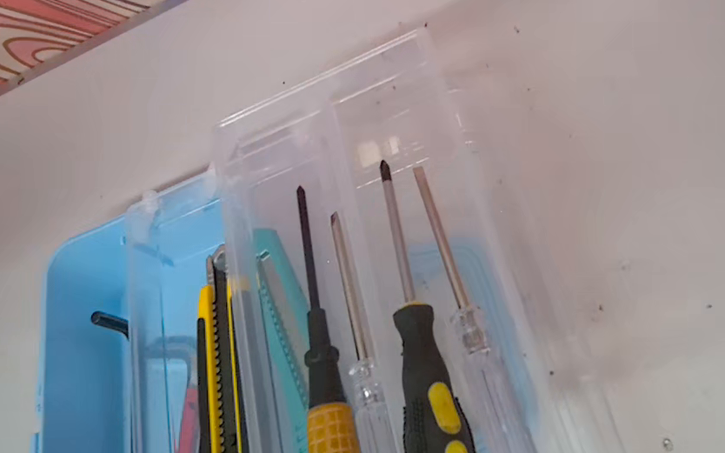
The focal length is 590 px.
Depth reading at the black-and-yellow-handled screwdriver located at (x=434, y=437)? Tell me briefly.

Approximately 219 millimetres.

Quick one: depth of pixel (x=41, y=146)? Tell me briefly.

It's 581 millimetres away.

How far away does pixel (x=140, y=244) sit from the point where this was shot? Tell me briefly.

The depth is 427 millimetres.

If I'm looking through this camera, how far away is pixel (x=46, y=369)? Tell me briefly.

Looks like 383 millimetres.

